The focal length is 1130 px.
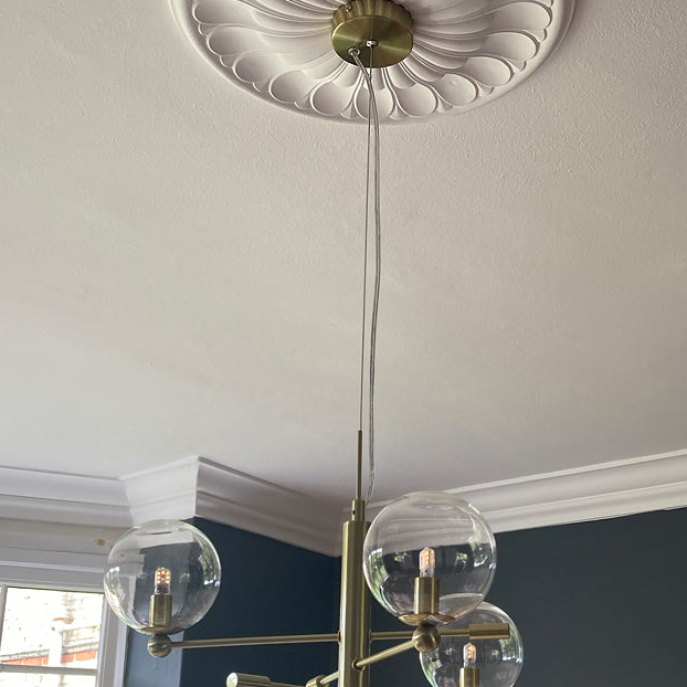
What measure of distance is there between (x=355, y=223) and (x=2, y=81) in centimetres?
66

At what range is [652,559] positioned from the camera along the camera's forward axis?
3.33m

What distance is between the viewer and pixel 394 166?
1.94 metres

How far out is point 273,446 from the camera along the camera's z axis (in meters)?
3.34

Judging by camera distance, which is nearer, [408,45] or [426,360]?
[408,45]

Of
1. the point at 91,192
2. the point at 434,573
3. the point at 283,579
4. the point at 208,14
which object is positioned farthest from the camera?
the point at 283,579

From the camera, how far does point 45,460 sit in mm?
3539

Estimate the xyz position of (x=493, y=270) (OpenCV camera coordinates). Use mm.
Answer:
(302, -148, 2270)

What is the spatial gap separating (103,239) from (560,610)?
1976 mm

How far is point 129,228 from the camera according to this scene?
2.18 m

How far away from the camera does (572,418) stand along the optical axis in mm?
3024

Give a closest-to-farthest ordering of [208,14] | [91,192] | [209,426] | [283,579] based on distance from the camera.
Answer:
[208,14] < [91,192] < [209,426] < [283,579]

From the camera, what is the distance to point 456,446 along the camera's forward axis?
3283 mm

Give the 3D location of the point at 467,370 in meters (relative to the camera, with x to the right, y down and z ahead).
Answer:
(0.30, 0.07, 2.75)

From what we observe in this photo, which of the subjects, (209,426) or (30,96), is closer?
(30,96)

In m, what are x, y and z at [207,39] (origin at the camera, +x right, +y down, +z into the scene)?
(-0.19, -0.43, 1.64)

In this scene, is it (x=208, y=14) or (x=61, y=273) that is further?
(x=61, y=273)

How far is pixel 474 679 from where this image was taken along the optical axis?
175cm

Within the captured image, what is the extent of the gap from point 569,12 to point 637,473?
206cm

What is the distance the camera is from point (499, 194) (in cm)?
201

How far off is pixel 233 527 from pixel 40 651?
0.71 m

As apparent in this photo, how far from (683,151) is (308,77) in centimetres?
64

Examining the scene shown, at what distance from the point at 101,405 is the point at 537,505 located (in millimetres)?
1398
